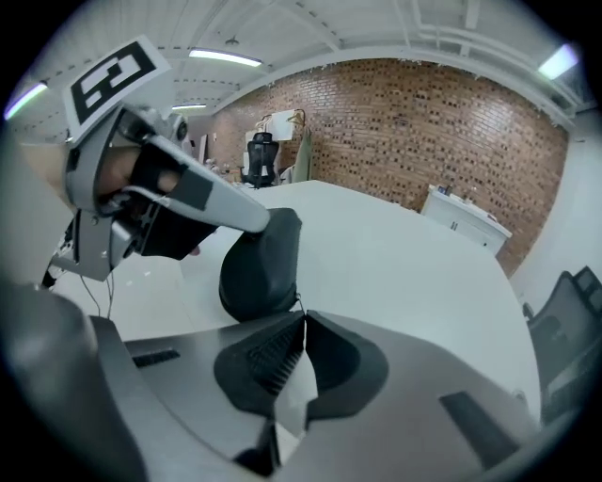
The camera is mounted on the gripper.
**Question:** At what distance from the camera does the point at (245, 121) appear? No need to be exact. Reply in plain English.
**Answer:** Relative to the camera, the point at (245, 121) sits at a depth of 9 ft.

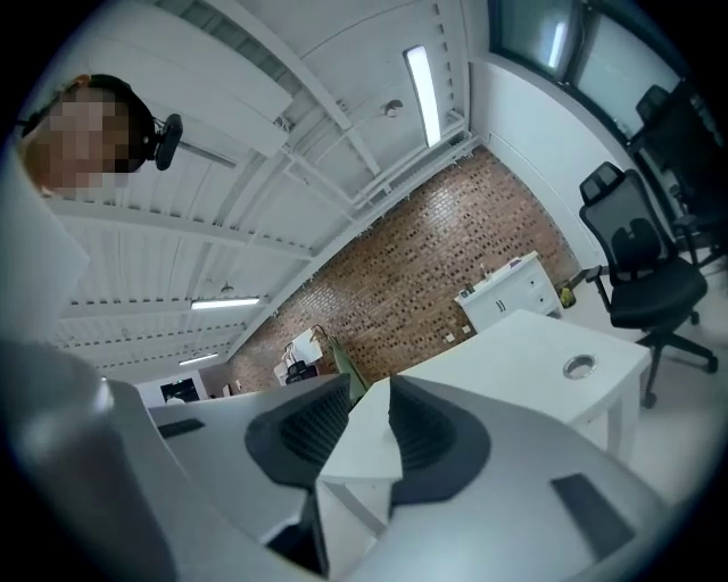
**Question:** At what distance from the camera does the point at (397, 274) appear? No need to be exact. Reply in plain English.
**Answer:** Relative to the camera, the point at (397, 274) sits at a depth of 8 ft.

